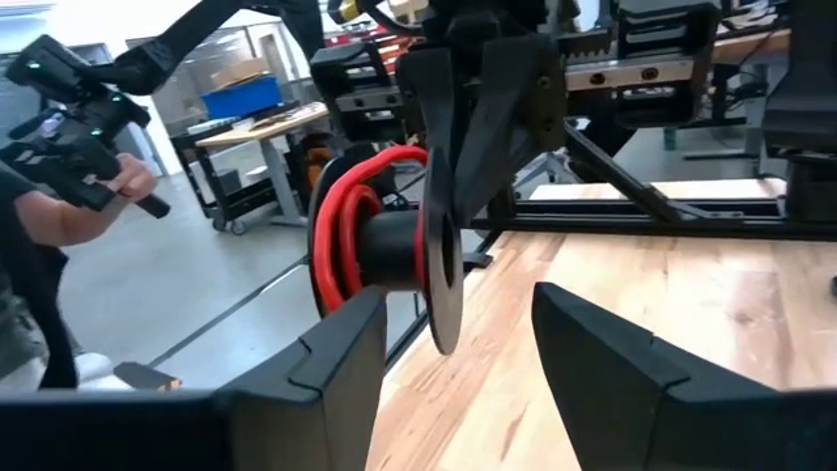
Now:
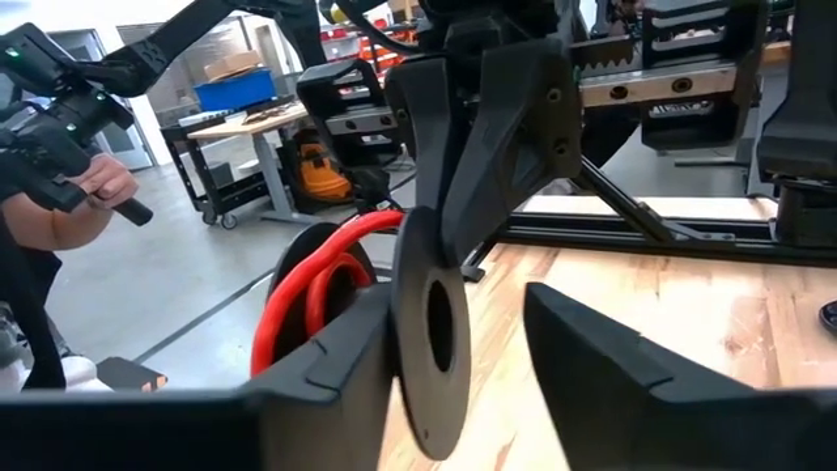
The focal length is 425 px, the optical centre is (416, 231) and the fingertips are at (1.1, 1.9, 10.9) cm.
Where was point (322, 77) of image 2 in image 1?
[331, 60]
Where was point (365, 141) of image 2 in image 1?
[370, 117]
